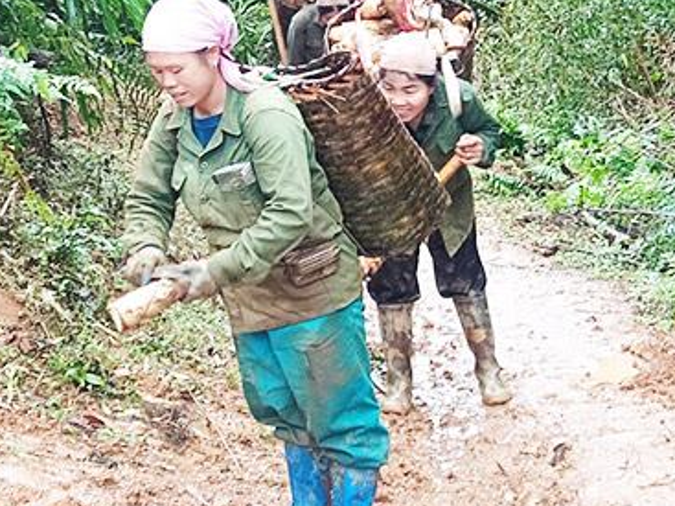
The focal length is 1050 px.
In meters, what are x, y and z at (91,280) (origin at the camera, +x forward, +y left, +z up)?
(4.86, 1.10, -0.12)

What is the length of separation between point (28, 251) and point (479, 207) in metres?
4.35

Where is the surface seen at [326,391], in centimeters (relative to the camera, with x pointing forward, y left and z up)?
(322, 3, -42)

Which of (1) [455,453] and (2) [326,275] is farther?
(1) [455,453]

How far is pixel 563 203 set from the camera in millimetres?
6945

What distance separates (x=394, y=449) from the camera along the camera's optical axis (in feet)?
14.3

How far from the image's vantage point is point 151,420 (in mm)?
4189

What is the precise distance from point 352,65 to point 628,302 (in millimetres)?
2875

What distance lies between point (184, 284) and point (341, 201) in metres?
0.79

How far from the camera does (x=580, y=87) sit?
9035 mm

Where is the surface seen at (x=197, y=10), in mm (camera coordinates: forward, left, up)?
(2866, 373, 652)

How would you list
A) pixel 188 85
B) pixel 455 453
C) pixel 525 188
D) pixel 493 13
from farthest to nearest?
pixel 493 13 → pixel 525 188 → pixel 455 453 → pixel 188 85

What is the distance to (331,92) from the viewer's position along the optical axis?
10.6 feet

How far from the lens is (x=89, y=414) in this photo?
408 cm

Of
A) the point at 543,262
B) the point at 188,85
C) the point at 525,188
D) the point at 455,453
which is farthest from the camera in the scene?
the point at 525,188

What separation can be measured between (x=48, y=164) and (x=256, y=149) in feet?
10.2

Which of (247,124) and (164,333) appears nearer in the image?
(247,124)

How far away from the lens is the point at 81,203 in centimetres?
567

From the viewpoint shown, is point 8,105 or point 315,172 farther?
point 8,105

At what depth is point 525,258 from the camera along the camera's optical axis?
6830mm

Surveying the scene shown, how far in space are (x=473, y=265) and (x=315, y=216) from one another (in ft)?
5.11

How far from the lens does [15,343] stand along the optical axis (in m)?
4.28

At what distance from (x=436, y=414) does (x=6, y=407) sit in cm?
182
